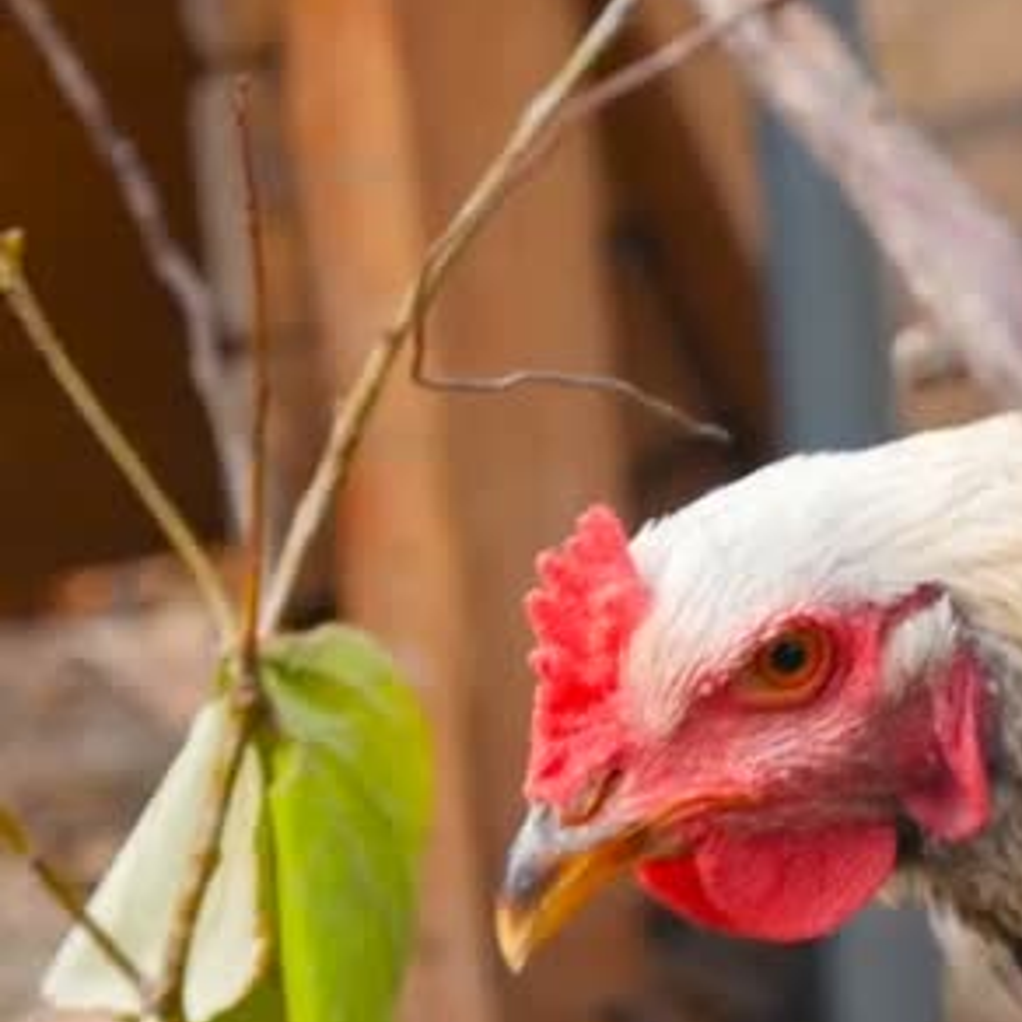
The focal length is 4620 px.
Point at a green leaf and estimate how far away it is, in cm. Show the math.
Location: (162, 883)
Edges: (124, 1016), (232, 715)
Apparent span = √((232 - 124)² + (1016 - 715)²) = 320 px
Physical span ≈ 4.3 cm
Distance from the camera = focal length · physical span / apparent span = 4620 · 4.3 / 320 = 62.1 cm
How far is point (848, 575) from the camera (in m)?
0.64
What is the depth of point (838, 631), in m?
0.64
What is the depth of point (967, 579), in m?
0.64
